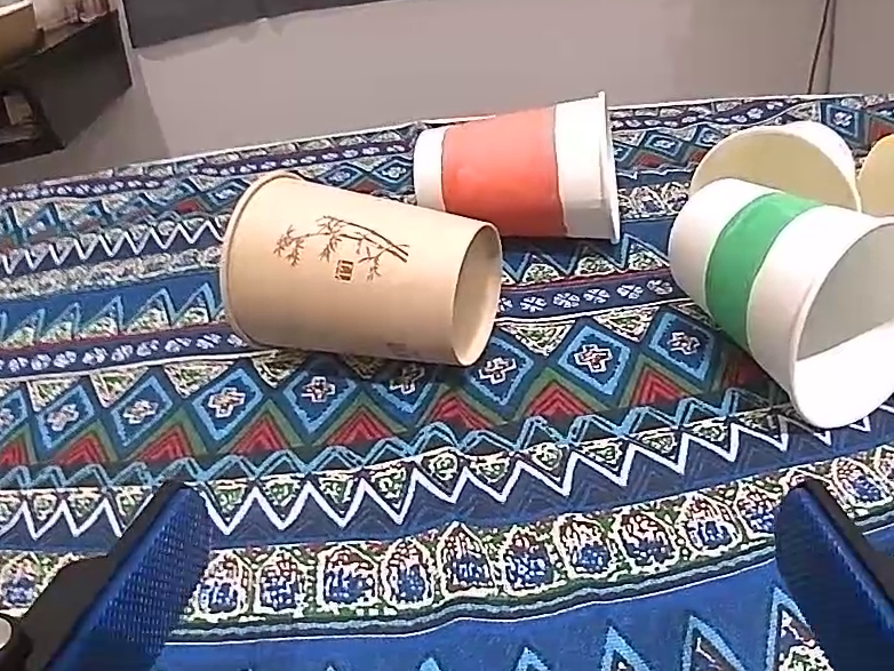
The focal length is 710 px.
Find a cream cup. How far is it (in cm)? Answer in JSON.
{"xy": [777, 164], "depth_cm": 27.3}
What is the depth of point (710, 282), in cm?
24.3
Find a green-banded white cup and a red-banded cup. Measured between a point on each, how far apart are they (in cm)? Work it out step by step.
Green-banded white cup: pixel (812, 295), depth ≈ 19.2 cm
Red-banded cup: pixel (520, 169), depth ≈ 30.6 cm
Difference across the image ≈ 9.8 cm
Depth difference = 30.6 - 19.2 = 11.4 cm
Straight-line distance = √(difference across the image² + depth difference²) = √(9.8² + 11.4²) = 15.0 cm
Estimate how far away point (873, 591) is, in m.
0.076
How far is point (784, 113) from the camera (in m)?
0.476
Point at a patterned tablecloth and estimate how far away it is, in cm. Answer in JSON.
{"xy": [377, 575], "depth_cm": 18.5}
